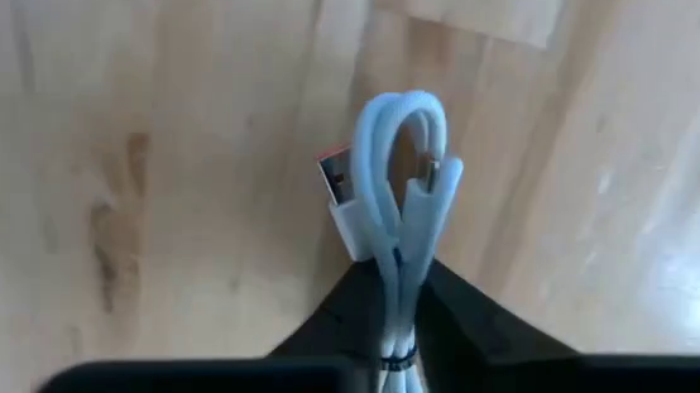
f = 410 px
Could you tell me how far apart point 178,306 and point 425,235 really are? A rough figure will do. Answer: About 6 centimetres.
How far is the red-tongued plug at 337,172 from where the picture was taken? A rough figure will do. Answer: About 9 centimetres.
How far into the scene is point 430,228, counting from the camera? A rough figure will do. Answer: About 9 centimetres.
